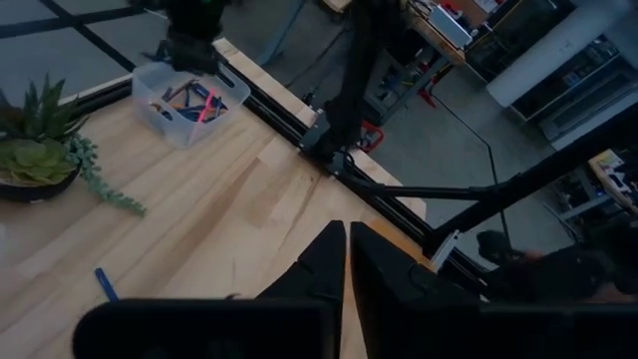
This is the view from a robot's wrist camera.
1. I want to know how far the spot at pixel (x=291, y=34) is from the spot at pixel (x=607, y=175). (Unit: m)
about 4.9 meters
2. I want to know how far the spot at pixel (x=560, y=39) is from the spot at pixel (x=201, y=203). (Unit: m)
about 6.6 meters
3. I want to know how far the spot at pixel (x=370, y=43) is from the spot at pixel (x=92, y=291). (Unit: m)
about 0.5 meters
4. Would you say the spot at pixel (x=560, y=39) sits under 2 meters away from the camera?
no
